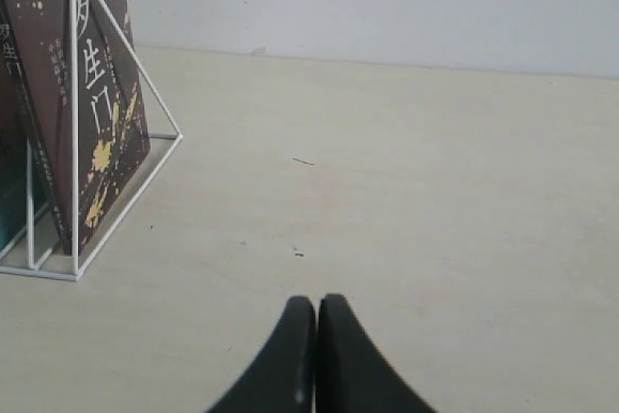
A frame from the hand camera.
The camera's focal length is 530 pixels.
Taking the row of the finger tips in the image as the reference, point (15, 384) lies below it.
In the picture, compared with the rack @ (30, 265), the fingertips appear lower.
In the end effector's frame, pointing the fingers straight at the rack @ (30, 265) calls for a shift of 20 cm to the left and 11 cm down.
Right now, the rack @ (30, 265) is 33 cm from the gripper tips.
